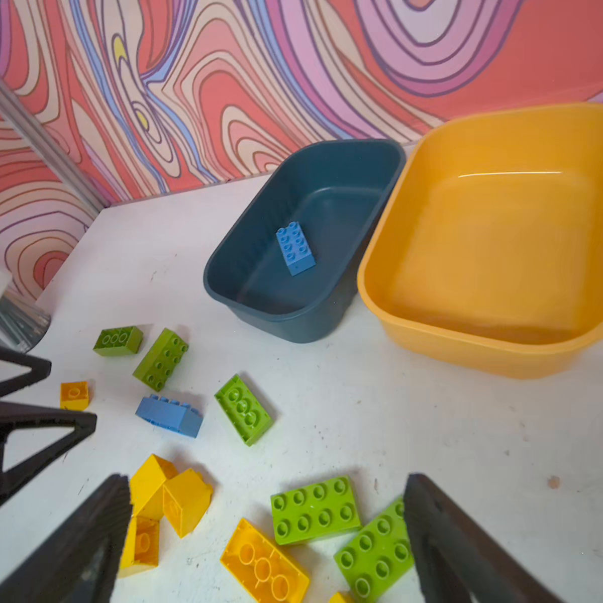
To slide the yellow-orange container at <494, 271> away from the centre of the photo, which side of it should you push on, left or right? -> left
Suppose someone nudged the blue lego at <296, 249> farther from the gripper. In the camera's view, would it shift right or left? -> right
